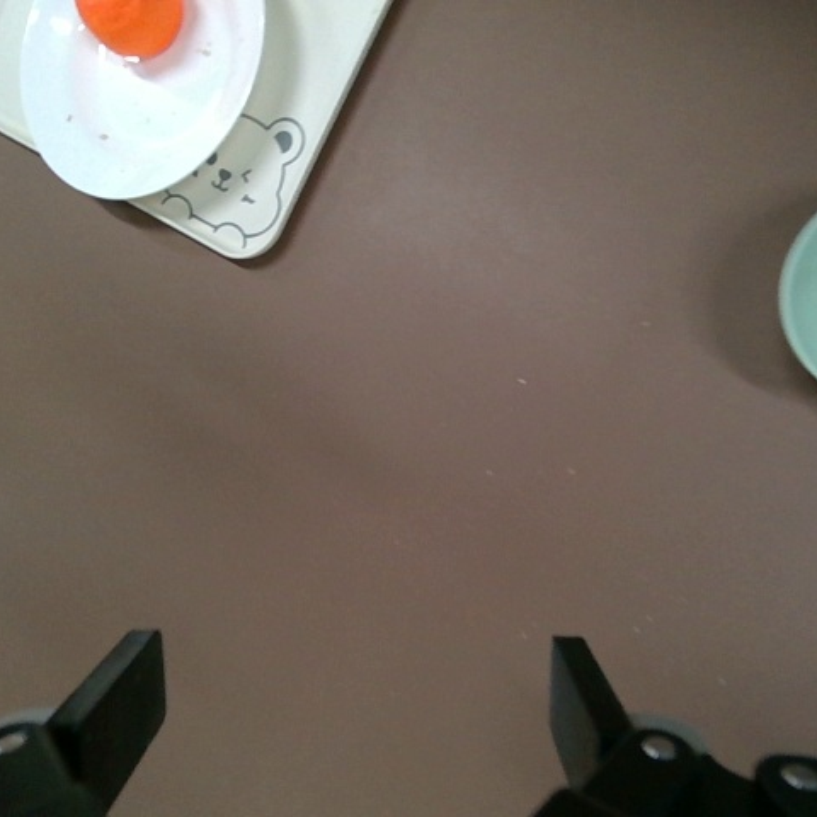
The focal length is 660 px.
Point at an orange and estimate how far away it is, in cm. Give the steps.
Location: (131, 26)
Edges: (89, 28), (179, 28)
Apparent span = 179 − 89 = 90 px
Real span ≈ 6.4 cm
Depth = focal length × real span / apparent span = 660 × 6.4 / 90 = 46.9 cm
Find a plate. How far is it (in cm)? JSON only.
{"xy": [123, 126], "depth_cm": 53.4}
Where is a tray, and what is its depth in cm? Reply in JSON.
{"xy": [237, 203], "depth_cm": 49.8}
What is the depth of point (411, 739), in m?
0.451
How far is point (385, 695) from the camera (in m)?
0.458
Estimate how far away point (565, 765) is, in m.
0.133
